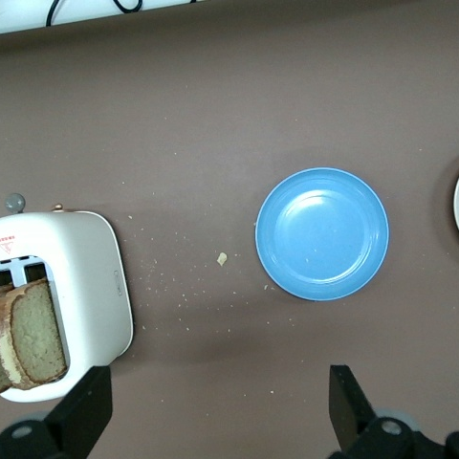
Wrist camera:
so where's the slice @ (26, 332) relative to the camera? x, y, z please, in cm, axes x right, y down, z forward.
[-22.8, 10.3, 38.3]
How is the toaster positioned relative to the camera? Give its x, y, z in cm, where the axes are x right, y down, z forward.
[-20.9, 1.7, 43.2]
